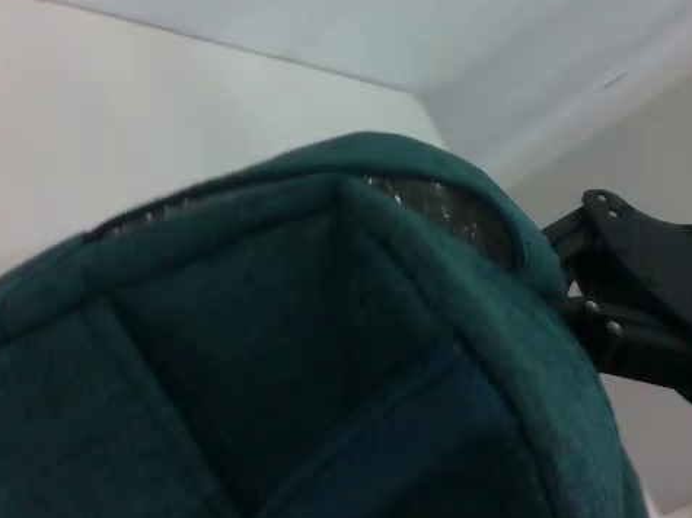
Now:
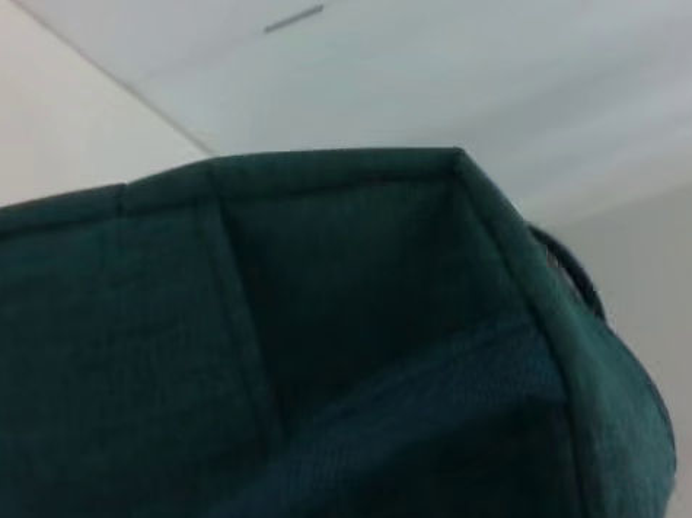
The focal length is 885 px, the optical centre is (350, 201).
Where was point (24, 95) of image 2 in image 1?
[196, 106]
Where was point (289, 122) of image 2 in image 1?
[433, 36]
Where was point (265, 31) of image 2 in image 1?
out of view
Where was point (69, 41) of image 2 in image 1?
[220, 42]
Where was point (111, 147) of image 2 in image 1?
[279, 118]
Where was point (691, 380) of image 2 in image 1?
out of view
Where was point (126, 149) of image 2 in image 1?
[292, 113]
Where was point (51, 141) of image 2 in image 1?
[228, 136]
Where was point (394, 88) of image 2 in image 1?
out of view
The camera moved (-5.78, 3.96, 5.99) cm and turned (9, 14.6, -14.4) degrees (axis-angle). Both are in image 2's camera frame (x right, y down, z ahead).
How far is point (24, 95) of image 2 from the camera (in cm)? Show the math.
In image 1: (196, 106)
Lens distortion: small
Corrected for the turn = (196, 106) rotated by (-9, -14.6, 14.4) degrees = (-35, 175)
Shift in y = 175 − 95 = 80 px
Pixels from centre = 175 − 201 = -26 px
Depth = (focal length × move down − pixels from centre × move ahead) / shift = (885 × 3.96 − (-26) × 5.99) / 80 = (3504.6 − (-155.74)) / 80 = 3660.34 / 80 = 45.8 cm
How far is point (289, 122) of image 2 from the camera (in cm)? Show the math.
In image 1: (433, 36)
Lens distortion: small
Corrected for the turn = (433, 36) rotated by (-9, -14.6, 14.4) degrees = (229, 173)
Shift in x = 229 − 289 = -60 px
Pixels from centre = 229 − 350 = -121 px
Depth = (focal length × move right − pixels from centre × move ahead) / shift = (885 × (-5.78) − (-121) × 5.99) / (-60) = (-5115.3 − (-724.79)) / (-60) = -4390.51 / (-60) = 73.2 cm
